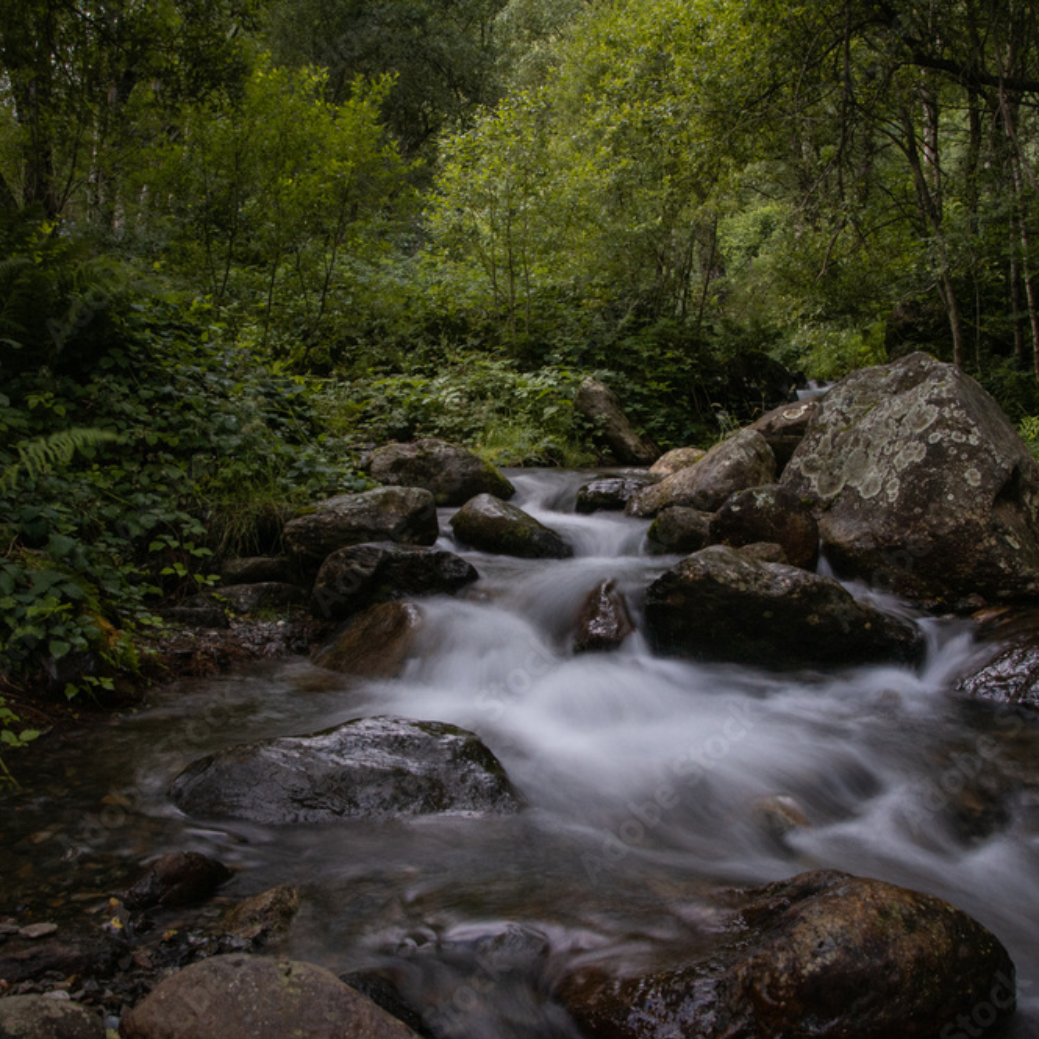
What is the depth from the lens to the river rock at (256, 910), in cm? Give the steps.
Opposite edges: (222, 929), (299, 897)
Physical span parallel to the image plane: about 28.5 cm
Span in the image = sqrt((299 - 222)^2 + (929 - 897)^2) = 83 px
Focal length: about 830 px
Distance = focal length * physical span / span in the image = 830 * 28.5 / 83 = 285.0 cm
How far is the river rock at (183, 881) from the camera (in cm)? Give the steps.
Opposite edges: (128, 889), (229, 877)
Physical span parallel to the image plane: about 35.9 cm
Span in the image = sqrt((229 - 128)^2 + (889 - 877)^2) = 102 px
Distance = focal length * physical span / span in the image = 830 * 35.9 / 102 = 292.1 cm
